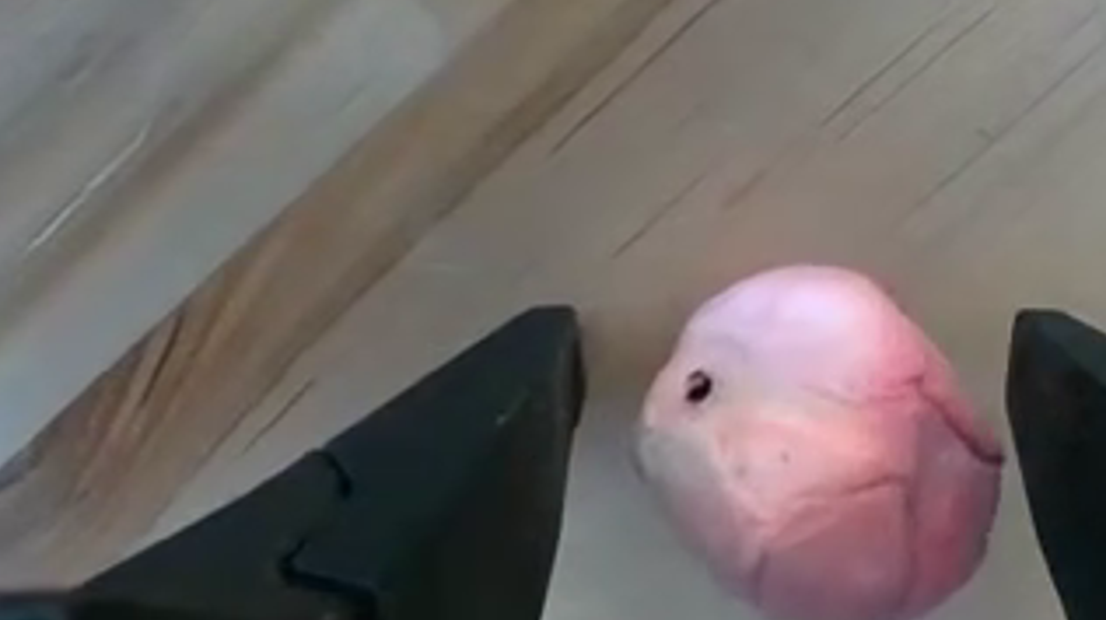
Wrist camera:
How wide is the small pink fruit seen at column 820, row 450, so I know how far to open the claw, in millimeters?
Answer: Around 31 millimeters across.
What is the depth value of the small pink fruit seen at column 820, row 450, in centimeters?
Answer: Depth: 8.9 centimeters.
